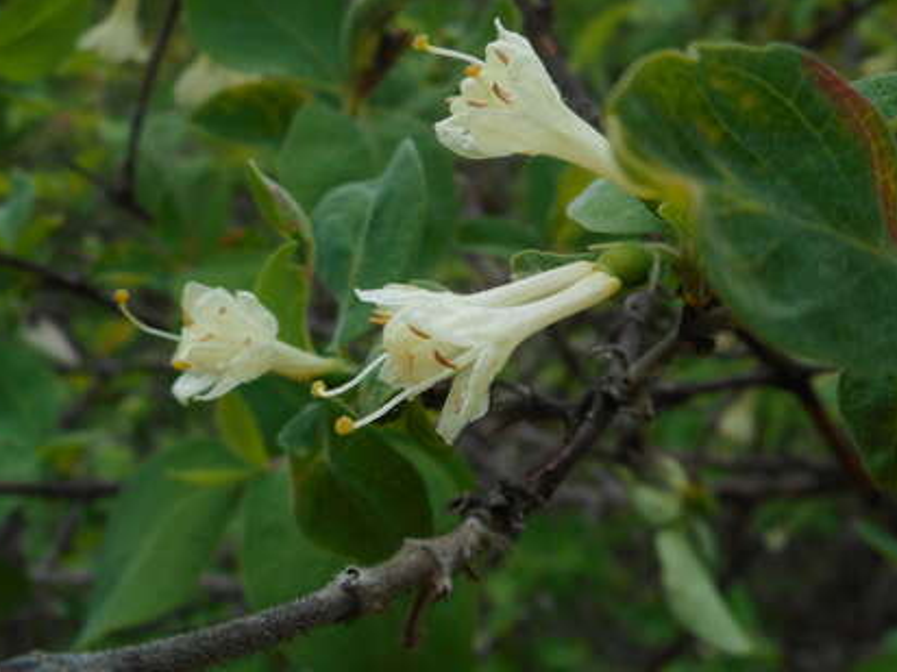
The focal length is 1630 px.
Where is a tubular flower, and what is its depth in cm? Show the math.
Pixel: (467, 338)
Endpoints: (321, 394), (608, 272)
Size in pixels = √((608 − 321)² + (394 − 272)²) = 312 px
True size ≈ 1.5 cm
Distance from the camera = focal length × true size / size in pixels = 1630 × 1.5 / 312 = 7.8 cm
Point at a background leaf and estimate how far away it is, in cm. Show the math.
Pixel: (157, 540)
Endpoints: (90, 644), (212, 442)
Size in pixels = √((212 − 90)² + (644 − 442)²) = 236 px
True size ≈ 1.7 cm
Distance from the camera = focal length × true size / size in pixels = 1630 × 1.7 / 236 = 11.7 cm
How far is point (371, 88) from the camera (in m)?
0.12
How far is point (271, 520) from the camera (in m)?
0.10
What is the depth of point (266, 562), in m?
0.10
